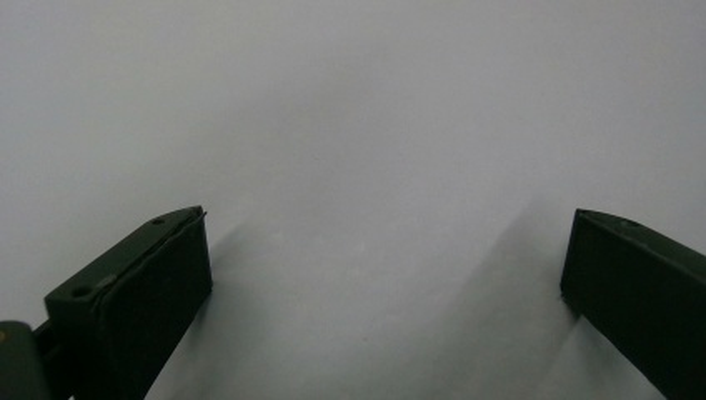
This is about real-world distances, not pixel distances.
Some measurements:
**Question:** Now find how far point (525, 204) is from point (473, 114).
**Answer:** 3.4 cm

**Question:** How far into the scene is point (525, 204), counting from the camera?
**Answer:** 10.6 cm

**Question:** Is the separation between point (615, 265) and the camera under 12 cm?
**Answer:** yes

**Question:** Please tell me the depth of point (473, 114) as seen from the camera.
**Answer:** 12.0 cm

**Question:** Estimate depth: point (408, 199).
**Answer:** 10.7 cm

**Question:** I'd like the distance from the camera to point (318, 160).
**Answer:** 11.3 cm

